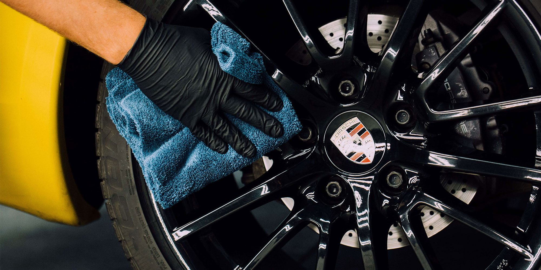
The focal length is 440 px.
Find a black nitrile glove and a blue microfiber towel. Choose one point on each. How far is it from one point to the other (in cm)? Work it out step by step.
Black nitrile glove: at (198, 86), depth ≈ 50.4 cm
Blue microfiber towel: at (175, 141), depth ≈ 51.5 cm
Gap in the image plane ≈ 6.9 cm
Depth gap = 51.5 − 50.4 = 1.1 cm
Total distance = √(gap in the image plane² + depth gap²) = √(6.9² + 1.1²) = 7.0 cm
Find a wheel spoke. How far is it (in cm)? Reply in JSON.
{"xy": [254, 194], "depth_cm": 51.5}
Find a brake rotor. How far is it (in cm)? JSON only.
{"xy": [448, 181], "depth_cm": 56.4}
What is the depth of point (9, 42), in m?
0.537
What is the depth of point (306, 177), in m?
0.531
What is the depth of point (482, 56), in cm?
56.5
